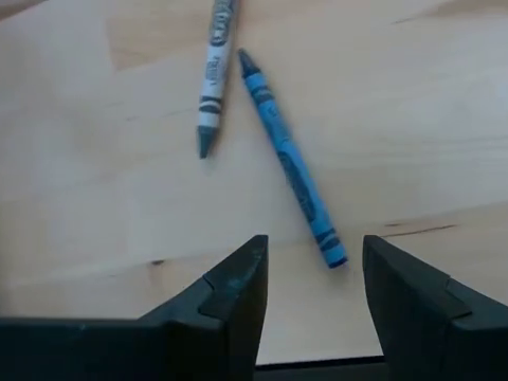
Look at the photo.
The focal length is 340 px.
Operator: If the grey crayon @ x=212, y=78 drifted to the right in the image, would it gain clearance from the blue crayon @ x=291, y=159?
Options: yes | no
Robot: no
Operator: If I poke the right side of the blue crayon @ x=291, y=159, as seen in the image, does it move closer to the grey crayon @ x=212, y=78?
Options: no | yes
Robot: yes
